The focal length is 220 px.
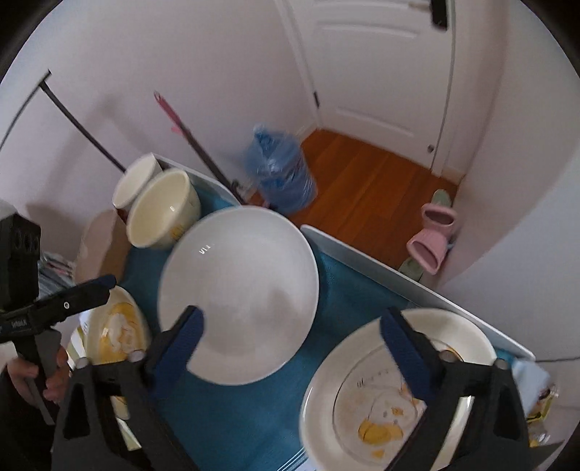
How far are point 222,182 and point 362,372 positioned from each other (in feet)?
2.431

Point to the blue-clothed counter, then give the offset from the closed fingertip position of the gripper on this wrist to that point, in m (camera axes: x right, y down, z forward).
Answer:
(254, 417), offset (-0.036, 0.124, 0.034)

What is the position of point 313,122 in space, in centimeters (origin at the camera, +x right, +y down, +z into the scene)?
(13.8, -77.5, 122.9)

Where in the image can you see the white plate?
[247,283]

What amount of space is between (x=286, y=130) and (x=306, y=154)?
8.43 inches

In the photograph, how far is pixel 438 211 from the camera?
47.0 cm

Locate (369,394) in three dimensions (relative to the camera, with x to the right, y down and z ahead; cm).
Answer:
(6.3, 11.9, 14.4)

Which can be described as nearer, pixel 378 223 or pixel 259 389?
pixel 259 389

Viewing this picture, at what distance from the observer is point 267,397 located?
17.1cm

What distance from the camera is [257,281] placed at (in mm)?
212

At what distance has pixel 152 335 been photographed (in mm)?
232

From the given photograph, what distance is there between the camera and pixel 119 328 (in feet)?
0.791

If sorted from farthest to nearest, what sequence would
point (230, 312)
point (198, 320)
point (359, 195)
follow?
point (359, 195) → point (230, 312) → point (198, 320)

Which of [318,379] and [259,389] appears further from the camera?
[259,389]

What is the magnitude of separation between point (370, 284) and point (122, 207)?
1.255 ft

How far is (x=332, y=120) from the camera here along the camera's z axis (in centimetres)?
113.6

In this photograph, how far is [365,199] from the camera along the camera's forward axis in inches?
40.37

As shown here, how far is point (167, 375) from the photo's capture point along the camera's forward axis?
0.063 metres

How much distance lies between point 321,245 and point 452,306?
0.125 m
